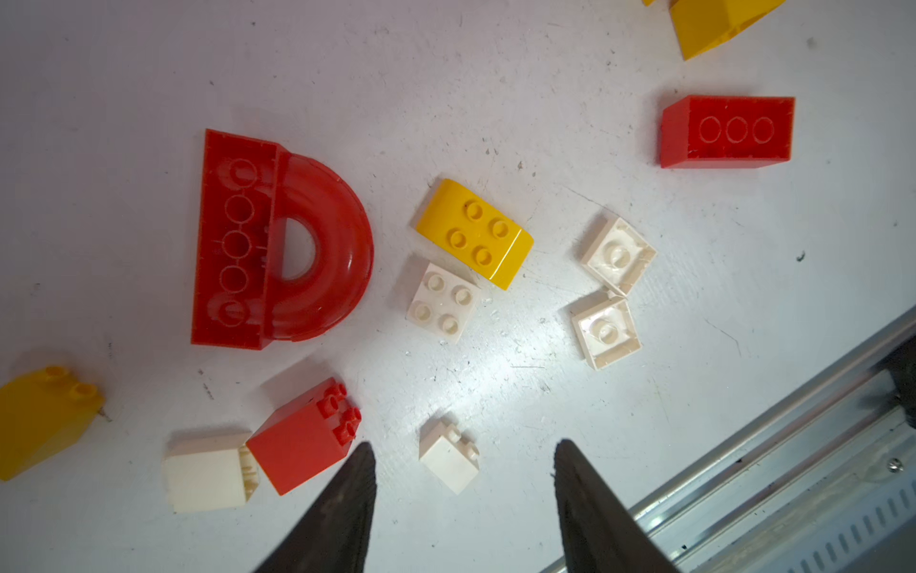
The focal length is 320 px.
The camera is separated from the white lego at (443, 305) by 169 mm.
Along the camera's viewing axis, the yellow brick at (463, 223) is 166 mm out.
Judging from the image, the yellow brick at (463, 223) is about 58 mm long.
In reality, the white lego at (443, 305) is 31 mm wide.
